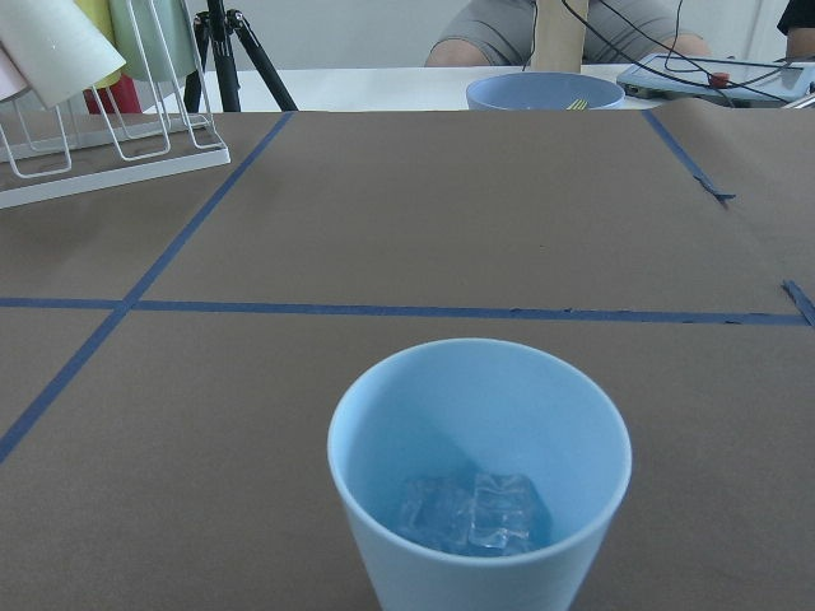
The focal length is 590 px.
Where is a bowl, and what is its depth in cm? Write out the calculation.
Position in the image: (518, 89)
Edges: (466, 90), (622, 90)
Apparent size = 622 − 466 = 156 px
True size ≈ 19.6 cm
Depth = focal length × true size ÷ apparent size = 590 × 19.6 ÷ 156 = 74.1 cm
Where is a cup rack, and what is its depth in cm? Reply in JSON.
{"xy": [60, 152], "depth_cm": 56.8}
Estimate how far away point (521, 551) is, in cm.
18.6
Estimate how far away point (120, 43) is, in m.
0.52
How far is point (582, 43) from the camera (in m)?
1.15
